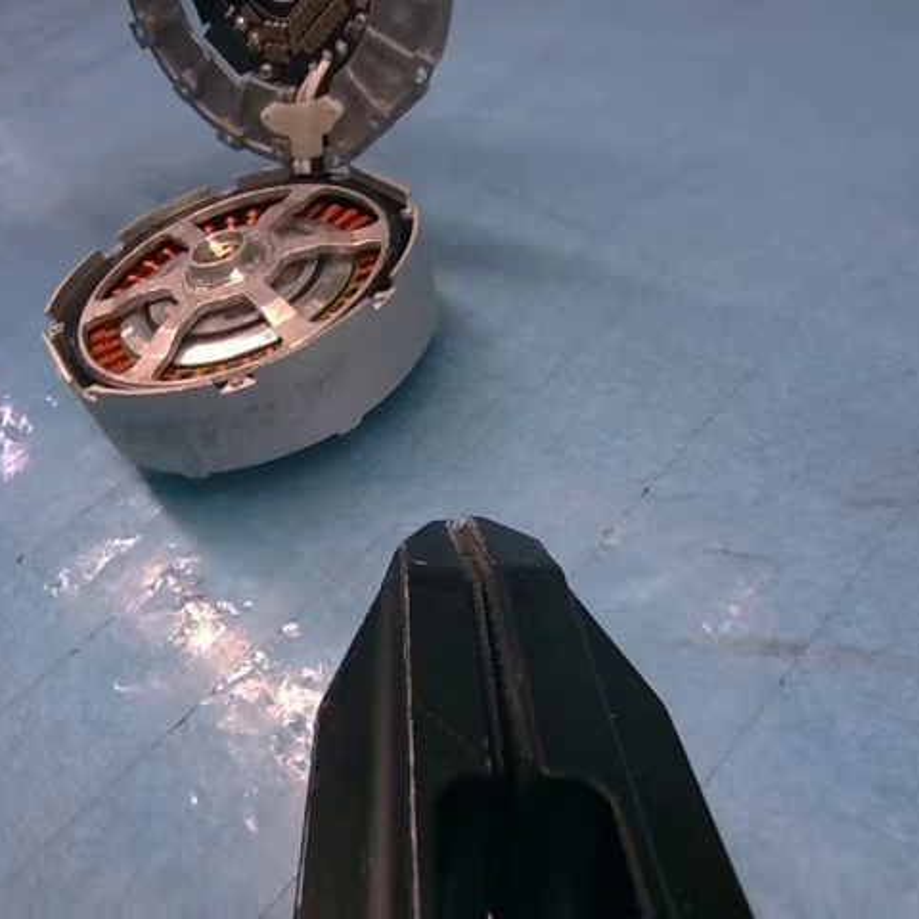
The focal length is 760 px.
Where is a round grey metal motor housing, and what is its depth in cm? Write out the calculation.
Pixel: (255, 314)
Edge pixels: (73, 388), (425, 253)
Size in pixels = sqrt((425 - 73)**2 + (388 - 253)**2) = 377 px
Physical size ~ 8.8 cm
Distance from the camera = focal length * physical size / size in pixels = 760 * 8.8 / 377 = 17.7 cm
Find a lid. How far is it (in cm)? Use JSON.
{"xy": [297, 81], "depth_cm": 19.5}
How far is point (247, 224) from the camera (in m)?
0.204
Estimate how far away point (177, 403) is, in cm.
15.9
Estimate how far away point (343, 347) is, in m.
0.160
